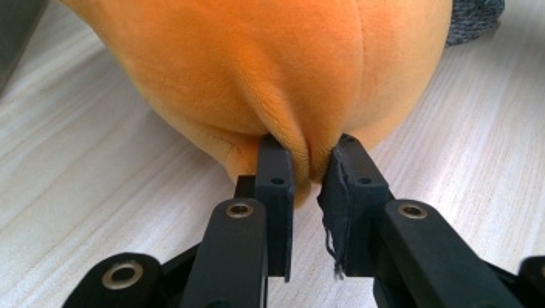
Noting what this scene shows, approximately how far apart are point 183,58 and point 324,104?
0.039 metres

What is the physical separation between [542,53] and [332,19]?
0.720ft

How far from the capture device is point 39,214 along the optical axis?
0.421 ft

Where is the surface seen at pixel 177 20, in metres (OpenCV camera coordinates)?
(-0.027, -0.038, 0.094)

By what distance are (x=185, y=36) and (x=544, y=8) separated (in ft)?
0.958

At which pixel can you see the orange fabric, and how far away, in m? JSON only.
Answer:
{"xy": [259, 42], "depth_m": 0.091}

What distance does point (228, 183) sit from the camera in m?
0.145

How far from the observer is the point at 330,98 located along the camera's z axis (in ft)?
0.272

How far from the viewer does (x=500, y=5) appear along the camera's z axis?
0.212m

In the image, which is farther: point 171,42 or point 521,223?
point 521,223

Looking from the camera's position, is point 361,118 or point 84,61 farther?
point 84,61

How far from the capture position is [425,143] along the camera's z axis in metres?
0.170

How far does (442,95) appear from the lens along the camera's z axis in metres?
0.189

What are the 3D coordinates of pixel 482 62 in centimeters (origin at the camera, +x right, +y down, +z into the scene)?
(13.4, -5.8, 20.9)

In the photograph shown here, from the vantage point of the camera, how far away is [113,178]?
0.139 metres

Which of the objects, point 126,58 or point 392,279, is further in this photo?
point 126,58

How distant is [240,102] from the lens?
89mm

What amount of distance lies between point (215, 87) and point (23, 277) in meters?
0.098
